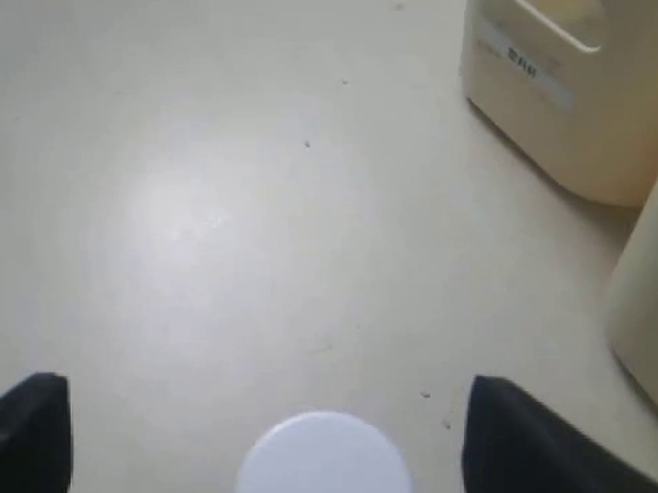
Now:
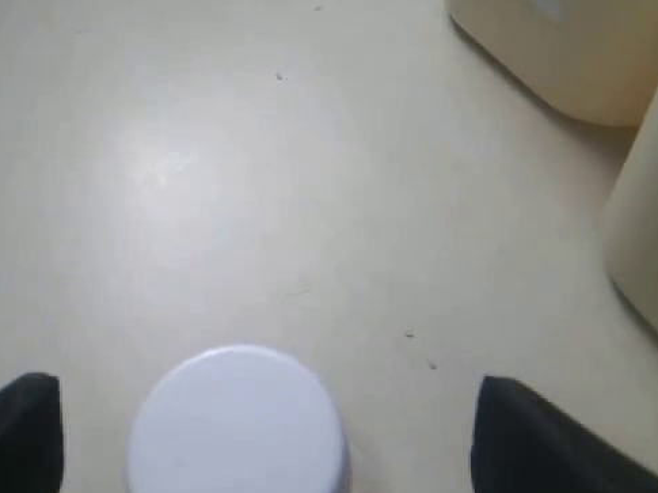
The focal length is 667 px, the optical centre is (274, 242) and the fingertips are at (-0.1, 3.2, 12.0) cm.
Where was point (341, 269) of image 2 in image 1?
[361, 329]
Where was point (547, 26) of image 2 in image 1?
[558, 114]
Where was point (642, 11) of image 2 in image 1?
[645, 106]
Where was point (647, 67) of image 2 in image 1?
[650, 155]
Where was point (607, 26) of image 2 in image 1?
[613, 118]
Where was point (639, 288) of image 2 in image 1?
[638, 361]
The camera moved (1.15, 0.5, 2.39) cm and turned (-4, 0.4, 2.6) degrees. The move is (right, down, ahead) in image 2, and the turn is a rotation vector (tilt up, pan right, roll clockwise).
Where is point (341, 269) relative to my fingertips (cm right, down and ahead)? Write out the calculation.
Same point in image 1: (361, 329)
Lens distortion: small
Without the rotation = (361, 329) rotated by (4, -0.4, -2.6) degrees = (359, 278)
Parallax in x = 359 - 341 = 18 px
Pixels from centre = 359 - 274 = 85 px
Depth = (focal length * move right - pixels from centre * move ahead) / parallax = (667 * 1.15 - 85 * 2.39) / 18 = (767.05 - 203.15) / 18 = 563.9 / 18 = 31.3 cm
Right of the camera = (x - centre x) * depth / focal length = (341 - 274) * 31.3 / 667 = 3.1 cm
Down from the camera = (y - centre y) * depth / focal length = (269 - 242) * 31.3 / 667 = 1.3 cm
From the fingertips = (right, down, depth) - fingertips = (3.1, 1.3, 31.3) - (-0.1, 3.2, 12.0) = (3.2, -1.9, 19.3) cm
Between the fingers? no
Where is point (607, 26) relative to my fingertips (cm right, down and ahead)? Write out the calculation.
Same point in image 1: (613, 118)
Lens distortion: small
Without the rotation = (613, 118) rotated by (4, -0.4, -2.6) degrees = (606, 54)
Parallax in y = 54 - 26 = 28 px
Pixels from centre = 54 - 242 = -188 px
Depth = (focal length * move down - pixels from centre * move ahead) / parallax = (667 * 0.5 - (-188) * 2.39) / 28 = (333.5 - (-449.32)) / 28 = 782.82 / 28 = 28.0 cm
Right of the camera: about 13.8 cm
Down from the camera: about -9.0 cm
From the fingertips = (right, down, depth) - fingertips = (13.8, -9.0, 28.0) - (-0.1, 3.2, 12.0) = (13.9, -12.2, 16.0) cm
Between the fingers? no
